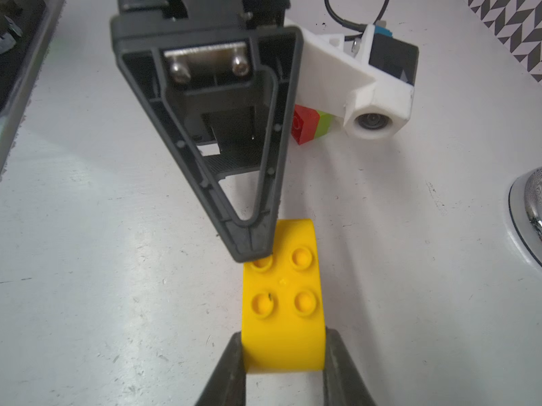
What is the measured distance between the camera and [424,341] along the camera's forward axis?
184 mm

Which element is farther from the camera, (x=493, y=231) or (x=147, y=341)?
(x=493, y=231)

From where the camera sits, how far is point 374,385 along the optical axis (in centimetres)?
16.4

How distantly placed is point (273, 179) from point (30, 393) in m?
0.20

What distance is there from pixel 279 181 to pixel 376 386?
0.17m

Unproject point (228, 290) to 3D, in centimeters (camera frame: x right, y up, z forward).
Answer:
(-3.4, -6.6, 18.1)

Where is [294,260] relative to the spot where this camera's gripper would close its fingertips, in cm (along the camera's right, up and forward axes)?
(0.8, 3.1, 0.1)

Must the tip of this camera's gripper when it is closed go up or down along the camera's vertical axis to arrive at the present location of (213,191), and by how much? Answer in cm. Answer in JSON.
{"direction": "up", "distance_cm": 5.8}

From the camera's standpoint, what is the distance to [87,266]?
0.17 meters

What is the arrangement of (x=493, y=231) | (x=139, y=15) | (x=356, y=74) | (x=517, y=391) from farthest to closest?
(x=493, y=231), (x=517, y=391), (x=356, y=74), (x=139, y=15)

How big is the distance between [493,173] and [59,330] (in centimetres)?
45.8

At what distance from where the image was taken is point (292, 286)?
3.52 inches

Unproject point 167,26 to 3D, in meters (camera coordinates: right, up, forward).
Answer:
(-0.037, 0.059, 0.082)

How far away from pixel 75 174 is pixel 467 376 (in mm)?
368

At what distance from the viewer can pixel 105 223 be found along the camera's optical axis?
0.19 m

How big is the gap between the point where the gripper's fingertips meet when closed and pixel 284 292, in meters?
0.02

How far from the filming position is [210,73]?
0.09m

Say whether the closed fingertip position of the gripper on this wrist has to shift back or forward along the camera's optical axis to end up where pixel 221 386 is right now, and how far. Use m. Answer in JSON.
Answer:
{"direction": "back", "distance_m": 0.031}

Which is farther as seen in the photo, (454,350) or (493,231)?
(493,231)

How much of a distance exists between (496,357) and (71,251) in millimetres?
353

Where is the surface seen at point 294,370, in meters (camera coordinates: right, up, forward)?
(0.009, -0.059, 0.084)

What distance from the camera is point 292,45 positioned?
9.3 cm

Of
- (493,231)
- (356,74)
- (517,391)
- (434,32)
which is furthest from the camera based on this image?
(434,32)

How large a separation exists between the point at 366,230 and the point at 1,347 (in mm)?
291

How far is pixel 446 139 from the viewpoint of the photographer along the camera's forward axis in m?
0.30

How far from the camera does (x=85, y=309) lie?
160 millimetres
